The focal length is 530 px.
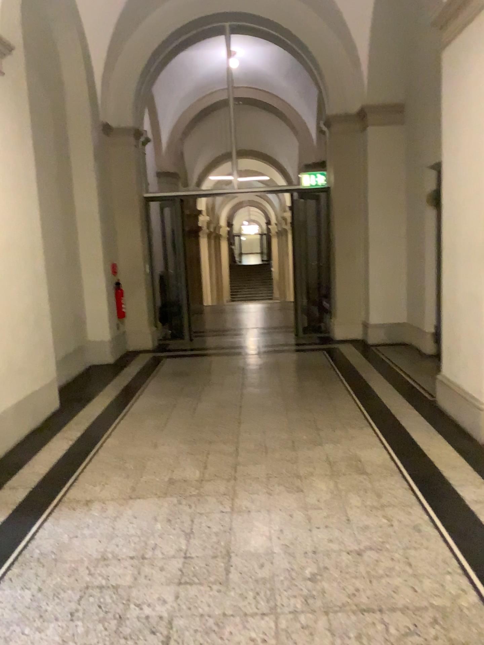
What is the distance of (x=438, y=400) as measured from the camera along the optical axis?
4.30 meters

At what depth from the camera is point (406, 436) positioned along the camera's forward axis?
378 centimetres

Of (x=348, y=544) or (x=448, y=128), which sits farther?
(x=448, y=128)

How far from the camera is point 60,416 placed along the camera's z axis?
4.59 m

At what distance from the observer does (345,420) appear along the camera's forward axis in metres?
4.18

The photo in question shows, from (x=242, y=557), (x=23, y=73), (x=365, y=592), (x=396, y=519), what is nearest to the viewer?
(x=365, y=592)

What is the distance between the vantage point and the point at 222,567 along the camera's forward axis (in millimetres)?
2371

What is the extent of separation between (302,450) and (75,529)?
1554 mm

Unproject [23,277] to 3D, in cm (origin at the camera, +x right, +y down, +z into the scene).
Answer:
(-180, -36, 438)

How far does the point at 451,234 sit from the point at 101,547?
3192mm

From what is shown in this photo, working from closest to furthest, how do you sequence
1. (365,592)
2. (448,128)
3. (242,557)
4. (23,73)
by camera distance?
1. (365,592)
2. (242,557)
3. (448,128)
4. (23,73)

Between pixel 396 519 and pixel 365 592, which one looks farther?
pixel 396 519

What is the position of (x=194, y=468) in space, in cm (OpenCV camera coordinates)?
(-31, 95, 343)

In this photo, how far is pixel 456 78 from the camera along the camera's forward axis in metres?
3.81

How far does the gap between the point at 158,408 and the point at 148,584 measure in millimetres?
2453

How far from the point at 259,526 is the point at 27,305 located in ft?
9.19

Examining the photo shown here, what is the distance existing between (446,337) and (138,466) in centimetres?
251

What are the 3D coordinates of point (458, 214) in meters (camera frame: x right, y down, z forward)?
(1.57, -0.78, 3.89)

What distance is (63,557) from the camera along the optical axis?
2512 mm

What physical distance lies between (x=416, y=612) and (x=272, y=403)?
2.74m

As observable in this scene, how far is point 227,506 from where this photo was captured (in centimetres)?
292

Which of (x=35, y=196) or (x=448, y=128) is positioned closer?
(x=448, y=128)

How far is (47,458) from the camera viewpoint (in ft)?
12.2
